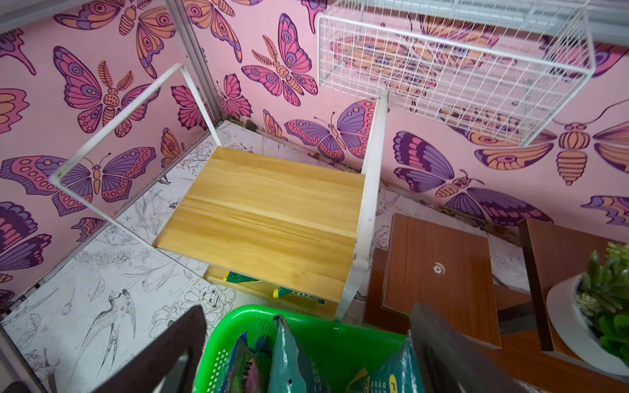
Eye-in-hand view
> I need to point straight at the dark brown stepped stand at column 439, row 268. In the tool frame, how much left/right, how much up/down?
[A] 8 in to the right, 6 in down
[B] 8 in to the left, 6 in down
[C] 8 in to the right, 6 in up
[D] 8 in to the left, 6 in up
A
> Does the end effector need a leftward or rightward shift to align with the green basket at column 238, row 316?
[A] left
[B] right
A
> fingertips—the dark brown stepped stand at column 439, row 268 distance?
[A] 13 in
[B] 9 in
A
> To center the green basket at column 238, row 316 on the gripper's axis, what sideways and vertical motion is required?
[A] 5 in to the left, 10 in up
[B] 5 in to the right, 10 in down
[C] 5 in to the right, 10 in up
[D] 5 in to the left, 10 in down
D
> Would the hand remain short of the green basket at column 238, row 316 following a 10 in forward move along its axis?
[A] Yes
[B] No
B
